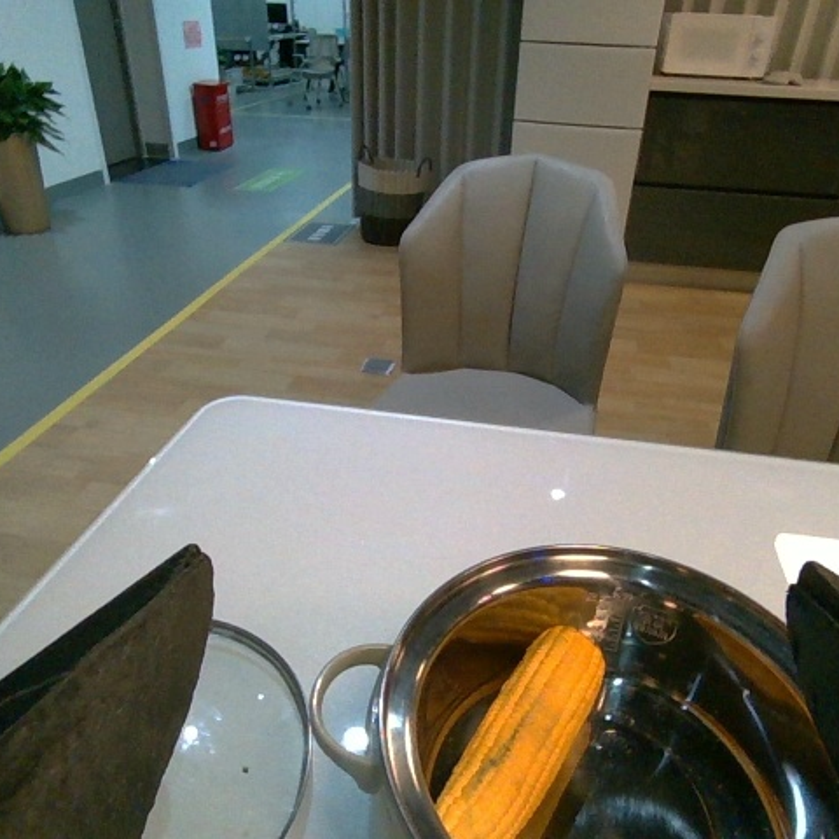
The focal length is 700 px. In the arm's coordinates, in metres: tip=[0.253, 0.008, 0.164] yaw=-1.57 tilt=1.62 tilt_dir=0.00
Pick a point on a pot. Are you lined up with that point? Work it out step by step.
Pot: at (409, 672)
Going straight down, the gripper lands: below the picture
Offset right in the picture ~ -0.014 m
Offset up in the picture ~ 0.178 m
Picture right, in the arm's axes = (cos(yaw), sin(yaw)) = (cos(-1.57), sin(-1.57)) = (0.001, -1.000)
Picture up, in the arm's axes = (-sin(yaw), cos(yaw)) = (1.000, 0.001)
Move = offset right * picture right + offset up * picture up = -0.014 * (0.001, -1.000) + 0.178 * (1.000, 0.001) = (0.178, 0.014) m
Target = tip + move = (0.253, 0.008) + (0.178, 0.014) = (0.431, 0.022) m
Distance to move = sqrt(0.178**2 + 0.014**2) = 0.179 m
Lined up (within 0.02 m)? 0.179 >= 0.02, so no
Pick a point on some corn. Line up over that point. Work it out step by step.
Corn: at (526, 731)
Going straight down, the gripper lands: below the picture
Offset right in the picture ~ 0.048 m
Offset up in the picture ~ 0.174 m
Picture right, in the arm's axes = (cos(yaw), sin(yaw)) = (cos(-1.57), sin(-1.57)) = (0.001, -1.000)
Picture up, in the arm's axes = (-sin(yaw), cos(yaw)) = (1.000, 0.001)
Move = offset right * picture right + offset up * picture up = 0.048 * (0.001, -1.000) + 0.174 * (1.000, 0.001) = (0.174, -0.048) m
Target = tip + move = (0.253, 0.008) + (0.174, -0.048) = (0.427, -0.040) m
Distance to move = sqrt(0.174**2 + (-0.048)**2) = 0.180 m
Lined up already (within 0.02 m)? 0.180 >= 0.02, so no
